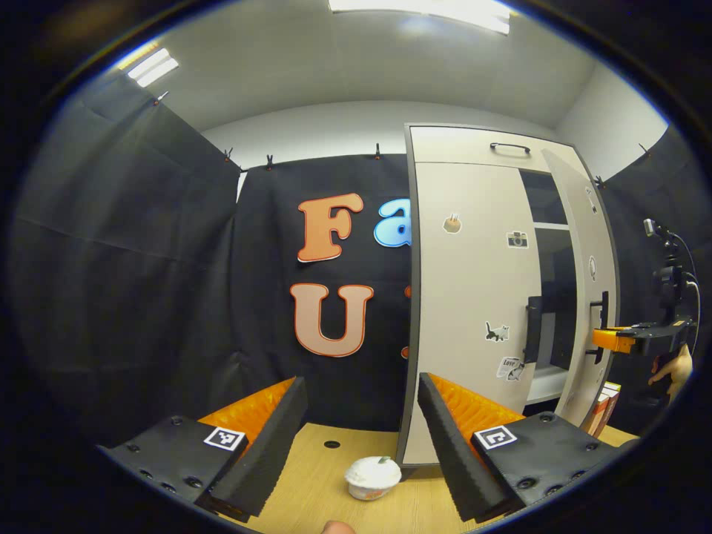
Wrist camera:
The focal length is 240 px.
sensor-to-spot at pixel x=308, y=239 distance:
0.973 m
measured depth of the spot at pixel x=282, y=116:
1.717 m
line length the spot at pixel x=260, y=340 to the spot at pixel x=409, y=170:
0.891 m
camera range to the spot at pixel x=358, y=263:
0.934 m
farther target (the spot at pixel x=260, y=340, the spot at pixel x=409, y=170):
The spot at pixel x=260, y=340
the spot at pixel x=210, y=351 vs the spot at pixel x=281, y=96 farther:
The spot at pixel x=281, y=96
